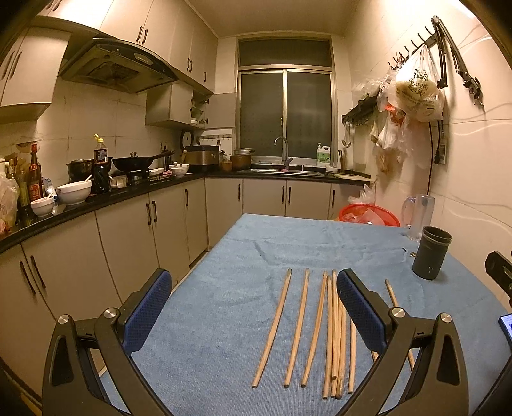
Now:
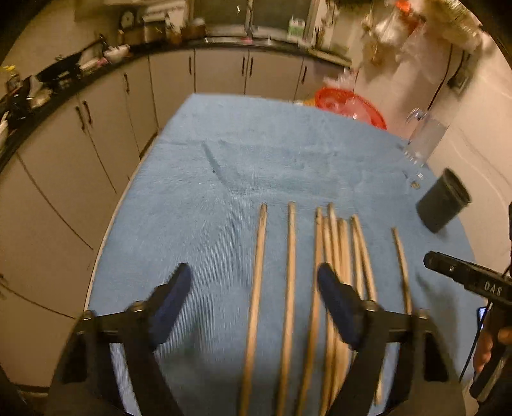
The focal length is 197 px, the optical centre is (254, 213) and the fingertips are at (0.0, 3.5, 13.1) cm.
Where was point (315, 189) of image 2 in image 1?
[325, 265]
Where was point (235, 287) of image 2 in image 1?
[268, 303]
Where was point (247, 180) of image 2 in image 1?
[281, 260]
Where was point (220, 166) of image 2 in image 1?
[264, 253]
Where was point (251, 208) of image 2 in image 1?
[282, 271]
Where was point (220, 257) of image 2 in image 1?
[260, 291]
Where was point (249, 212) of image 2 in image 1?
[280, 273]
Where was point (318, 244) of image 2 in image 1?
[323, 288]
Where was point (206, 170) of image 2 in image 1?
[255, 254]
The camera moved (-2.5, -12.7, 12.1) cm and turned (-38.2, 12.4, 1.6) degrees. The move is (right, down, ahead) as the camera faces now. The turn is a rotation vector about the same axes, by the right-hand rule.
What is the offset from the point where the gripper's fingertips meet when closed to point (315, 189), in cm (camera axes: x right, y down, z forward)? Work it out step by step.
In image 1: (325, 265)
Lens distortion: too large to triangulate
Depth ≈ 25.6 cm
Right of the camera ≈ 8.2 cm
Down from the camera ≈ -3.2 cm
Offset = (right, down, depth) − fingertips = (8.2, -3.2, 25.6) − (0.0, 3.5, 13.1) = (8.2, -6.7, 12.5) cm
If I closed now, would that point be between the fingertips? no
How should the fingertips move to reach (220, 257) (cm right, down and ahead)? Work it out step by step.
In image 1: (260, 291)
Lens distortion: small
Without the rotation = (260, 291) rotated by (38.2, -12.4, -1.6) degrees = (216, 154)
Disparity in y = 154 − 257 = -103 px
Pixels from centre = 154 − 213 = -59 px
Depth = (focal length × move down − pixels from centre × move ahead) / disparity = (197 × (-12.7) − (-59) × 12.1) / (-103) = (-2501.9 − (-713.9)) / (-103) = -1788 / (-103) = 17.4 cm
Right of the camera = (x − centre x) × depth / focal length = (220 − 254) × 17.4 / 197 = -3.0 cm
Down from the camera = (y − centre y) × depth / focal length = (257 − 213) × 17.4 / 197 = 3.9 cm
Offset = (right, down, depth) − fingertips = (-3.0, 3.9, 17.4) − (0.0, 3.5, 13.1) = (-3.0, 0.4, 4.3) cm
If I closed now, would that point be between the fingertips? no
